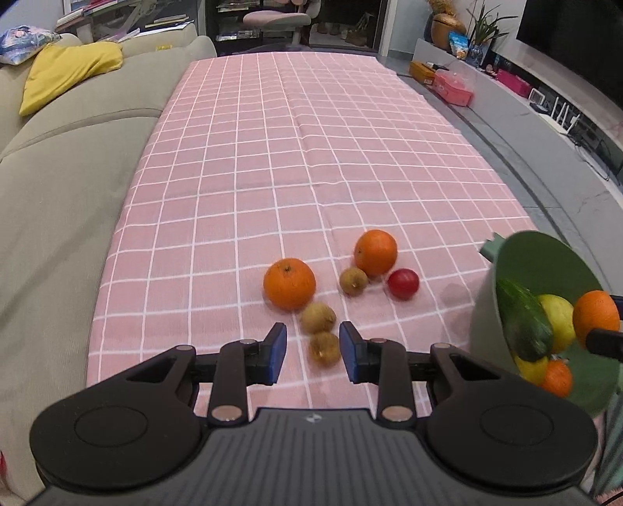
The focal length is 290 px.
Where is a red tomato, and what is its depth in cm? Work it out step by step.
Pixel: (403, 284)
Endpoints: (392, 296), (414, 271)
Size in pixels = √((414 − 392)² + (296 − 271)²) = 33 px
Actual size ≈ 3.2 cm
Depth = focal length × actual size ÷ size in pixels = 290 × 3.2 ÷ 33 = 28.1 cm
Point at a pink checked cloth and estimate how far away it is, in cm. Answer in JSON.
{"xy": [311, 136], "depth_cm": 44.1}
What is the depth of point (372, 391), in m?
0.22
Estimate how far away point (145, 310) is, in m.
0.25
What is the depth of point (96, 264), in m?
0.28
